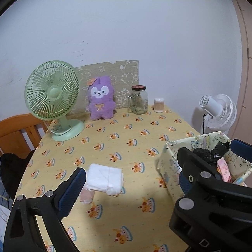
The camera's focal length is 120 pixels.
* **viewer distance to pixel [108, 143]:** 421 mm.
* **closer: the small pink roll at [87, 197] or the small white cup at [159, 105]:** The small pink roll.
* **estimated depth of the folded white cloth at [106, 179]:** 253 mm.
* **pixel [103, 171] range from camera:** 275 mm.
* **camera-nearest of pixel [154, 123] and the green desk fan at [52, 95]:** The green desk fan at [52, 95].
